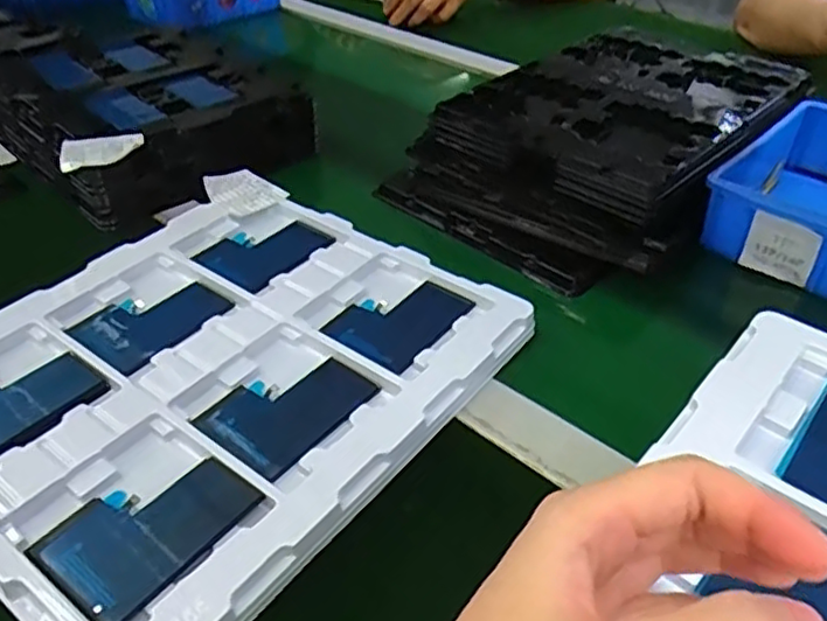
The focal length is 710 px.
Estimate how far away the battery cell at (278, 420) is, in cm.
42.7
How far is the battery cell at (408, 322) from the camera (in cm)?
48.6
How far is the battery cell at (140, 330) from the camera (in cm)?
48.8
